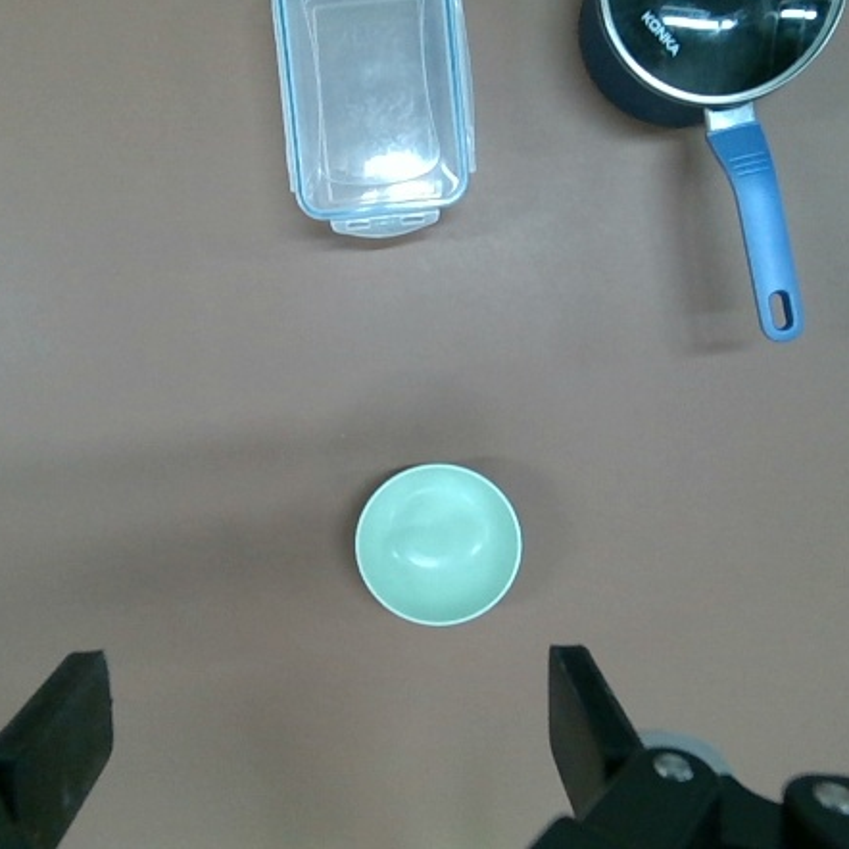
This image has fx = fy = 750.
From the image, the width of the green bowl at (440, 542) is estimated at 13.5 cm.
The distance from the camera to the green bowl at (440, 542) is 64.7 cm.
